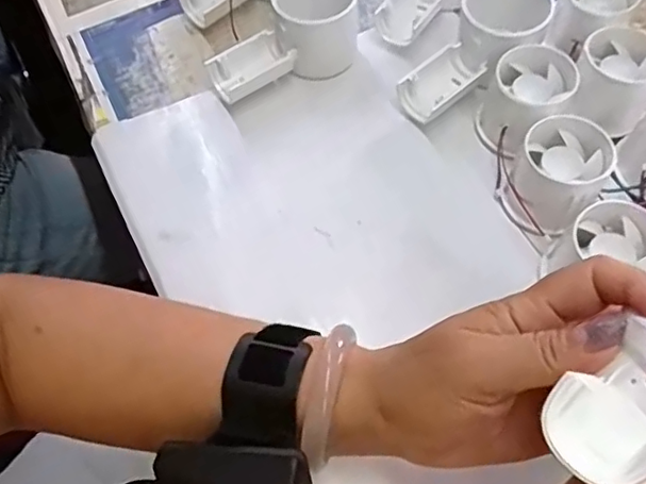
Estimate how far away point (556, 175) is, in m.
0.359
